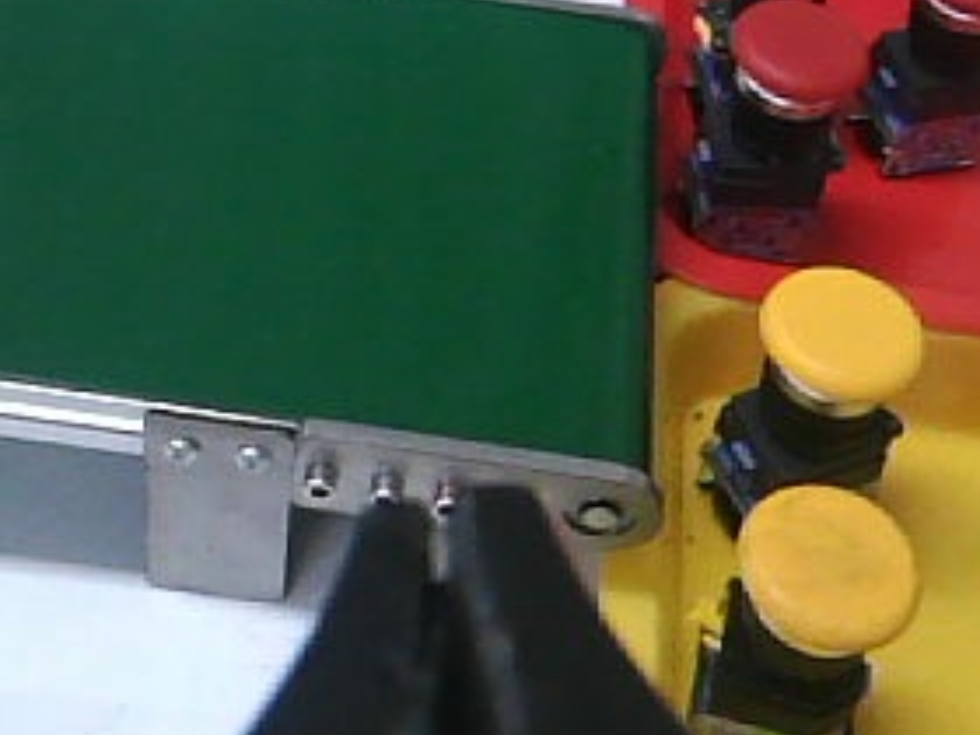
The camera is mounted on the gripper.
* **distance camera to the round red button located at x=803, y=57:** 45.9 cm
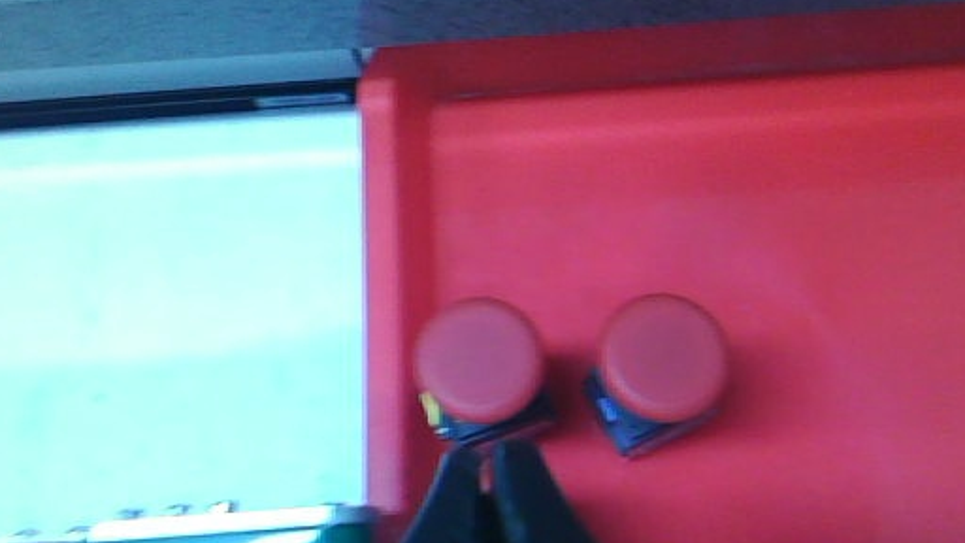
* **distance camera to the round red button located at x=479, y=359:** 26.8 cm
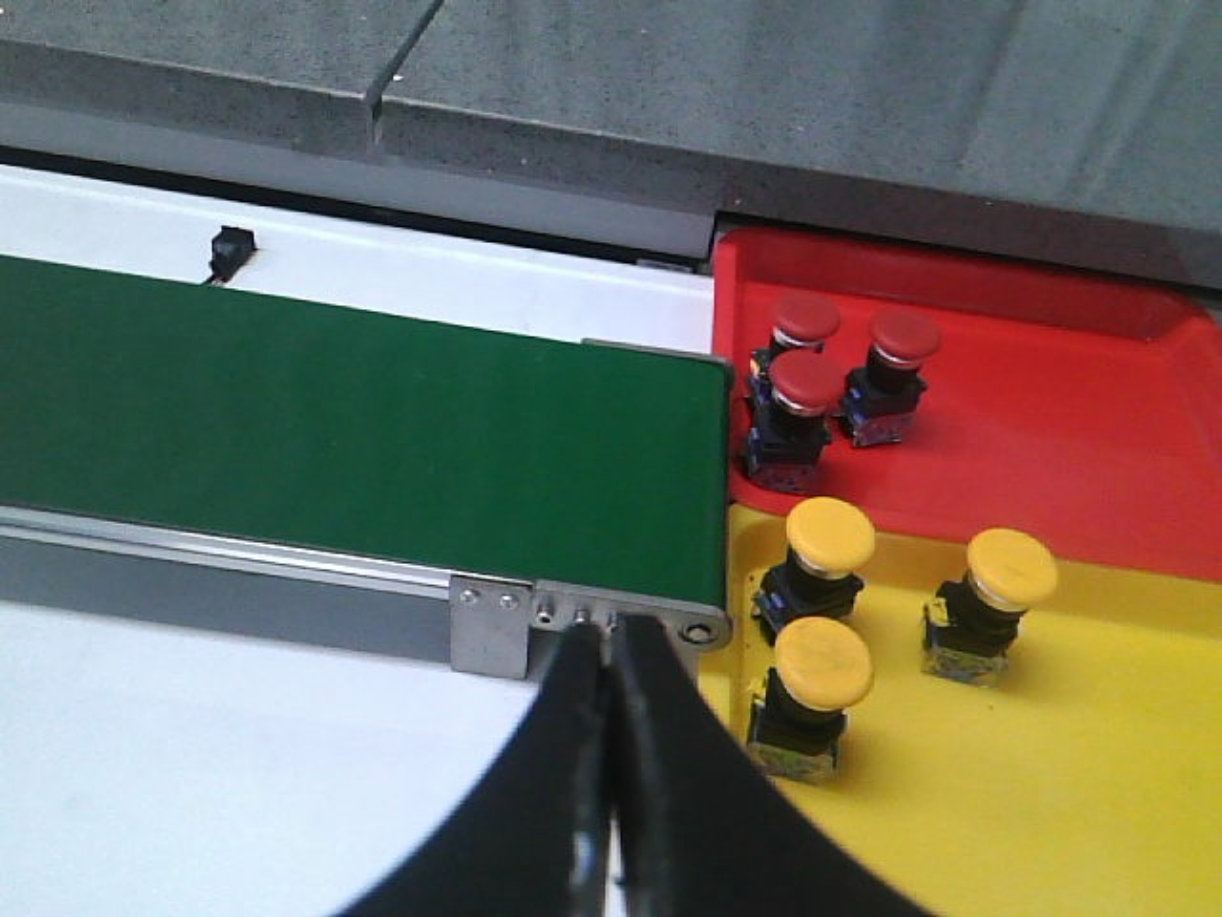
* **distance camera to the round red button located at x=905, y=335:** 49.3 cm
